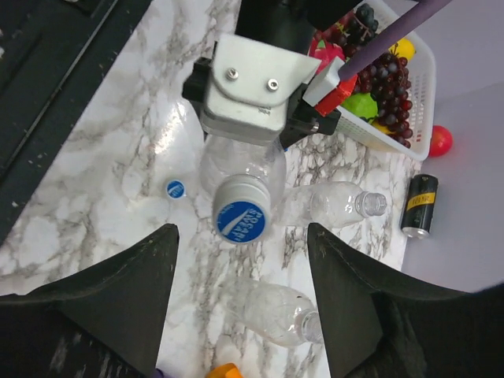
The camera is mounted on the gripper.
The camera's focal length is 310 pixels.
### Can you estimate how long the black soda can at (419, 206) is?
151 mm

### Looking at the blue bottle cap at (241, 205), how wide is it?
28 mm

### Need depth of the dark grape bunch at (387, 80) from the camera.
562 mm

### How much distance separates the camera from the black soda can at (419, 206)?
700 mm

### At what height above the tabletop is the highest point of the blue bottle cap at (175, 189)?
16 mm

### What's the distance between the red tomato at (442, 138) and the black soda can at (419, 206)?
176 mm

